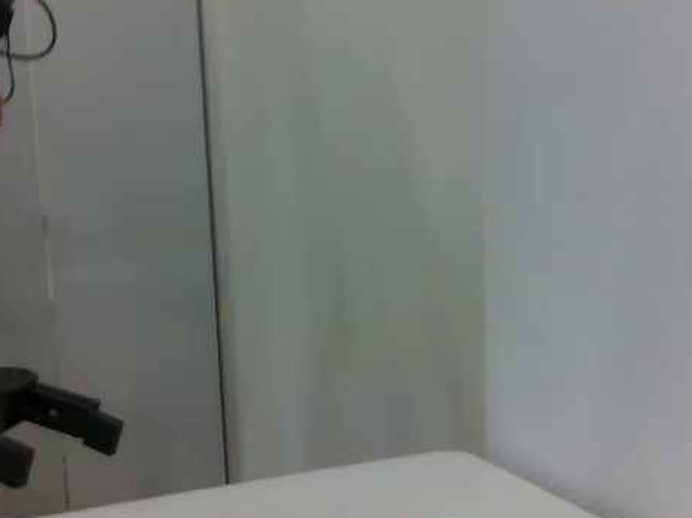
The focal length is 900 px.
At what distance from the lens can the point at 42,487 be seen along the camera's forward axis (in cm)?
202.6

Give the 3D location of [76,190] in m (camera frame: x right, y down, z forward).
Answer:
(-0.540, -0.138, 1.819)

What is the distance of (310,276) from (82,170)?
676 mm

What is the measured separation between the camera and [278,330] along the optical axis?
153.2 centimetres

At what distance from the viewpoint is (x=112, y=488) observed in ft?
6.700

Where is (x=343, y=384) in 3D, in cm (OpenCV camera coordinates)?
(-0.4, 18.1, 129.4)

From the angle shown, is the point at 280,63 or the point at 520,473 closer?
the point at 520,473

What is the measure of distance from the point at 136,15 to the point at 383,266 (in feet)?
2.751

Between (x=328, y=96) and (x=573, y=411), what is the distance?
62.5cm

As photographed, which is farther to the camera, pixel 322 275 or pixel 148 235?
pixel 148 235

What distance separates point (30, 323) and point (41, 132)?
0.407 metres

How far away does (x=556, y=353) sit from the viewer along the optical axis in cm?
80.4

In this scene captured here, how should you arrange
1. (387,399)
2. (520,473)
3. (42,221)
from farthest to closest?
1. (42,221)
2. (387,399)
3. (520,473)

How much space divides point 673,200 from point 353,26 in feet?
1.969

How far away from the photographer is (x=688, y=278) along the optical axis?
2.158ft

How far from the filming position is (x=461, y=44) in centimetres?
93.7

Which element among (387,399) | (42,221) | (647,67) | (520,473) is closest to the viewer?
(647,67)

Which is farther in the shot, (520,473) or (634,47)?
(520,473)

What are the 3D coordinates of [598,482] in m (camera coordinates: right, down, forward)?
(0.211, 0.188, 0.762)

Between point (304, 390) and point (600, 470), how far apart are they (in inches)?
29.17

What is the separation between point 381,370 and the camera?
1.175 m

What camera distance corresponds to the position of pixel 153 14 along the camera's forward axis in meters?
1.700

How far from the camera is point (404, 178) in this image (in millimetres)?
1074
